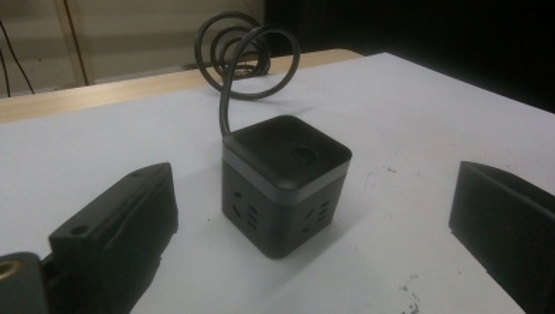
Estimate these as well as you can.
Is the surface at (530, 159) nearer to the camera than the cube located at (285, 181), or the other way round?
The cube located at (285, 181)
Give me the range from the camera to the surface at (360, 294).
0.169 m
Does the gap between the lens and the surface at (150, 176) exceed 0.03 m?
Yes
